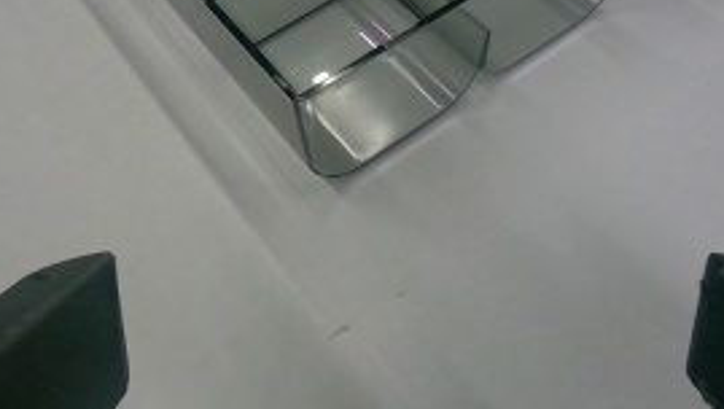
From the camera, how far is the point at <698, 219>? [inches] 6.4 in
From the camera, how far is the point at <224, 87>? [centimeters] 19.4 cm
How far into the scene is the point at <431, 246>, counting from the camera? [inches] 6.4 in
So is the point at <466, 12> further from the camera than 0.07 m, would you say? yes
